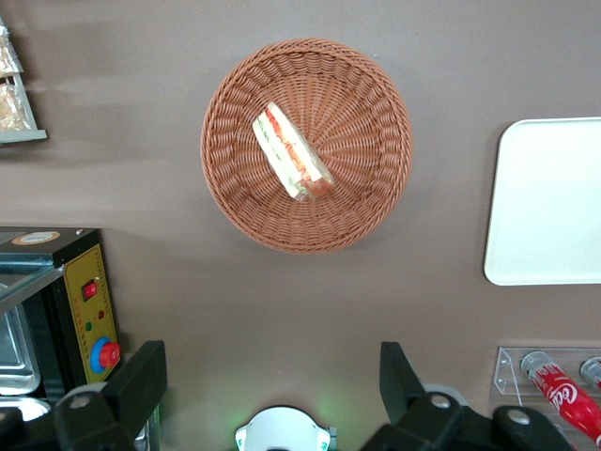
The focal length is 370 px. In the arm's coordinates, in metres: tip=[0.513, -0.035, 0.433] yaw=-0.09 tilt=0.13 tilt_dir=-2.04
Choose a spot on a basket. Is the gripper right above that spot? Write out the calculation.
Basket: pixel (366, 202)
Going straight down, the gripper lands at: (306, 186)
Error right in the image ≈ 0.093 m
Error up in the image ≈ -0.022 m
Image right, in the arm's axes = (cos(yaw), sin(yaw)) = (cos(-0.09), sin(-0.09)) = (0.996, -0.090)
Image up, in the arm's axes = (-sin(yaw), cos(yaw)) = (0.090, 0.996)
Move = error right × image right + error up × image up = 0.093 × (0.996, -0.090) + (-0.022) × (0.090, 0.996) = (0.091, -0.030) m
Goal = tip + move = (0.513, -0.035) + (0.091, -0.030) = (0.604, -0.065) m
Length of the move = √(0.091² + (-0.030)²) = 0.096 m
Lined up (within 0.02 m)? 0.096 ≥ 0.02, so no
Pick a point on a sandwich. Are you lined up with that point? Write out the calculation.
Sandwich: pixel (292, 154)
Going straight down, the gripper lands at: (306, 186)
Error right in the image ≈ -0.013 m
Error up in the image ≈ 0.058 m
Image right, in the arm's axes = (cos(yaw), sin(yaw)) = (cos(-0.09), sin(-0.09)) = (0.996, -0.090)
Image up, in the arm's axes = (-sin(yaw), cos(yaw)) = (0.090, 0.996)
Move = error right × image right + error up × image up = -0.013 × (0.996, -0.090) + 0.058 × (0.090, 0.996) = (-0.008, 0.059) m
Goal = tip + move = (0.513, -0.035) + (-0.008, 0.059) = (0.505, 0.024) m
Length of the move = √((-0.008)² + 0.059²) = 0.060 m
Lined up (within 0.02 m)? 0.060 ≥ 0.02, so no
